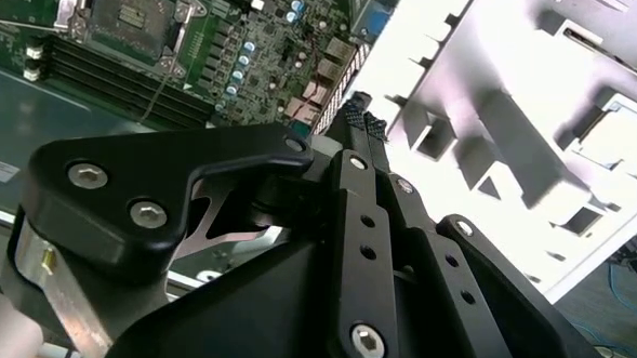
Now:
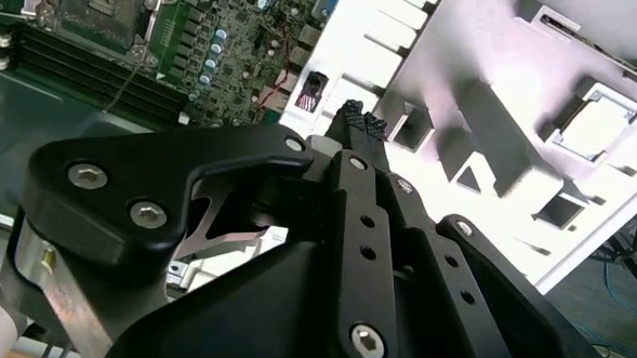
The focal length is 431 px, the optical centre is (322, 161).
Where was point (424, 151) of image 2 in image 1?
[446, 160]
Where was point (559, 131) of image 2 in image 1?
[578, 140]
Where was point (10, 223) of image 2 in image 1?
hidden
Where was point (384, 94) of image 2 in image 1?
[406, 104]
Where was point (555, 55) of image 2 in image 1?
[575, 67]
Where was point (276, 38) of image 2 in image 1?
[303, 50]
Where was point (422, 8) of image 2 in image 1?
[445, 20]
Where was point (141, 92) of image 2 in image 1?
[169, 103]
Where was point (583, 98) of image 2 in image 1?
[602, 109]
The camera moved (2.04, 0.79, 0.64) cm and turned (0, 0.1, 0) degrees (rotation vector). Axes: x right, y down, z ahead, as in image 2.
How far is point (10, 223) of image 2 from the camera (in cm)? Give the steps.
Match in image 1: hidden, so can't triangulate
Estimated depth ≈ 24.6 cm
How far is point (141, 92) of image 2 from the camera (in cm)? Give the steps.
Match in image 1: (169, 103)
Lens distortion: small
Without the rotation = (169, 103) rotated by (0, -0.1, 0) degrees = (168, 103)
Parallax in x = 168 − 141 = 27 px
Pixels from centre = 168 − 322 = -154 px
Depth = (focal length × move right − pixels from centre × move ahead) / parallax = (431 × 2.04 − (-154) × 0.64) / 27 = (879.24 − (-98.56)) / 27 = 977.8 / 27 = 36.2 cm
